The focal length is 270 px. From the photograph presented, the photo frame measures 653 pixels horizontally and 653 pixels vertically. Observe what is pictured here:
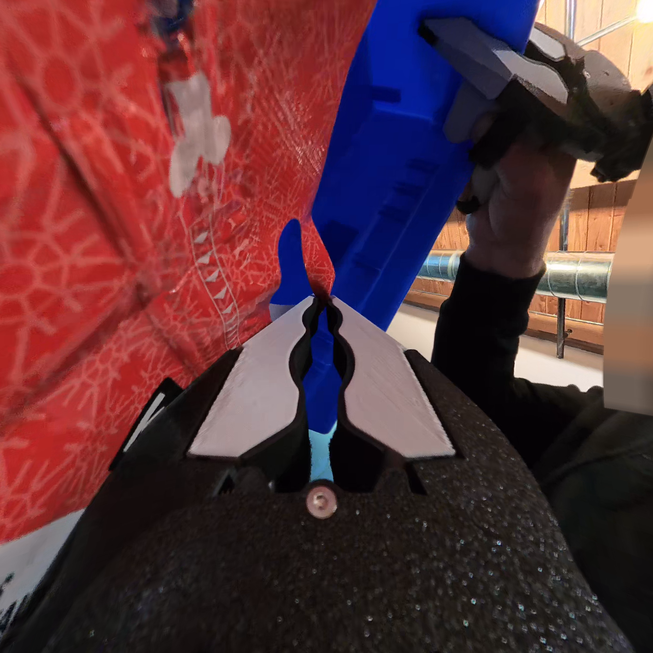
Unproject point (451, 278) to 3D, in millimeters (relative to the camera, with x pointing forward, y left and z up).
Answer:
(2047, -934, 362)

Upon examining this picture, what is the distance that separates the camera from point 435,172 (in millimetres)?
219

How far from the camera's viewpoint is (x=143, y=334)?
0.09 meters

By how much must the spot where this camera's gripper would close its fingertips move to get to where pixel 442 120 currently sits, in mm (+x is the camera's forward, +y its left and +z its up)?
(69, -94, 151)

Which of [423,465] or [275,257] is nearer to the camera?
[423,465]

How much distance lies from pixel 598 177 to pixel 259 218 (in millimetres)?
288

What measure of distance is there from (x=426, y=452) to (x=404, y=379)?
2.4cm

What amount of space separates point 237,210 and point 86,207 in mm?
39

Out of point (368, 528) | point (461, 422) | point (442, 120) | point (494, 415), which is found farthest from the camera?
point (494, 415)

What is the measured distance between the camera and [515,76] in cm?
16.4

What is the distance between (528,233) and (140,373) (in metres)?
0.29

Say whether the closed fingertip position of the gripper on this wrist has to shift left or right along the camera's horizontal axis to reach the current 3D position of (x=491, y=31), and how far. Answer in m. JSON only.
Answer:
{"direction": "right", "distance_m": 0.100}

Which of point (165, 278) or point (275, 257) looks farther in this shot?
point (275, 257)

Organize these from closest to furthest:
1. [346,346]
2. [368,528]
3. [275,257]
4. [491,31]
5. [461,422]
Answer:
[368,528]
[461,422]
[346,346]
[275,257]
[491,31]

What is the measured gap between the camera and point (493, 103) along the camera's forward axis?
0.609 ft

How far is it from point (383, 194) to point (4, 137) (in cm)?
22.2

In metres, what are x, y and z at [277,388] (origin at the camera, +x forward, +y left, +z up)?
(0.080, 0.014, -0.018)

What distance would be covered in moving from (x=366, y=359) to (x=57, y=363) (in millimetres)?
85

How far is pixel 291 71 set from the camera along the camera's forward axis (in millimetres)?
71

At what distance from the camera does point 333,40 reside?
3.20 inches

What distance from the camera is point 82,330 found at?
73 millimetres

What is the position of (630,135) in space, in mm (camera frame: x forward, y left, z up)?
(176, -195, 123)

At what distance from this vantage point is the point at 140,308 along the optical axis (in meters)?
0.09

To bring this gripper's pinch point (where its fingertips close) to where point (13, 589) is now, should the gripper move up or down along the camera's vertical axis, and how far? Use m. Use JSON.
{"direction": "down", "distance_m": 0.096}

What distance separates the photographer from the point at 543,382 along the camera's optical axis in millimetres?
1927

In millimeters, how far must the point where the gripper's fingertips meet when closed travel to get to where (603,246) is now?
2773

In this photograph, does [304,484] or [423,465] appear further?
[304,484]
